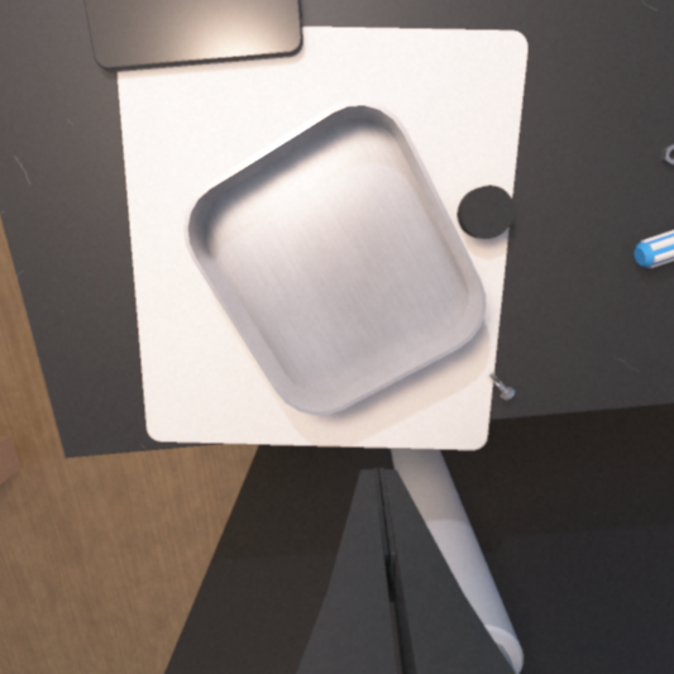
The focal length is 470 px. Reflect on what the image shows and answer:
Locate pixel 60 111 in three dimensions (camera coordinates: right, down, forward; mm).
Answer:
(-218, -177, 370)

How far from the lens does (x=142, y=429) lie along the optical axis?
0.430m

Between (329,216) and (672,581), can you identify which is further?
(672,581)

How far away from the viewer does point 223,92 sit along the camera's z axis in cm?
36.3

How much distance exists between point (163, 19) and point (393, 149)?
194 millimetres

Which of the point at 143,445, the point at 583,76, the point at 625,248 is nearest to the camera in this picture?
the point at 583,76

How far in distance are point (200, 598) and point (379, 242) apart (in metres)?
0.650

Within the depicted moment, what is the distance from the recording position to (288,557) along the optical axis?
0.802 m

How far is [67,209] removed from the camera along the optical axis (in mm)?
387

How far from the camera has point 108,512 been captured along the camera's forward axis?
60.17 inches

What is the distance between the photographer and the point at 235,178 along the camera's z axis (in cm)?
35.5

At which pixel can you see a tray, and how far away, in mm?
(337, 258), 387 mm

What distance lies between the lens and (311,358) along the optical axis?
0.407m

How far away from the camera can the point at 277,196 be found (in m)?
0.377

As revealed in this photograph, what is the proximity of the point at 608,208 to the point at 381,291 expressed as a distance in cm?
19.5

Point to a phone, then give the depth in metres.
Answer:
[191,25], 0.346 metres

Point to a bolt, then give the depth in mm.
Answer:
[505,391], 404 mm

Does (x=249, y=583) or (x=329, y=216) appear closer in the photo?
(x=329, y=216)

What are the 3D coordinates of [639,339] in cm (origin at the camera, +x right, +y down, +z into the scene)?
(26.1, 0.2, 40.0)

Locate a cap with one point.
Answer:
(486, 211)

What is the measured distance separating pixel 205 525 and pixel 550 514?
1.115 meters
